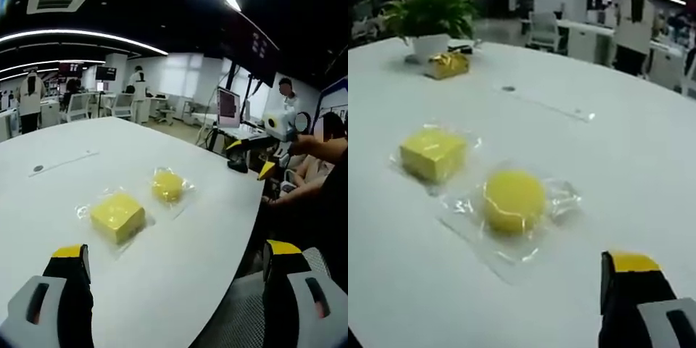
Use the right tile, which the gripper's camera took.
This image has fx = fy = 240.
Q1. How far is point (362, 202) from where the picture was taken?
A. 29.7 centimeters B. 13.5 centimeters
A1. A. 29.7 centimeters

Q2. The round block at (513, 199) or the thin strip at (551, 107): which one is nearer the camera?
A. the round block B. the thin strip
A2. A. the round block

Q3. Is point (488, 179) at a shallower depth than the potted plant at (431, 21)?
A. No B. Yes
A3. B. Yes

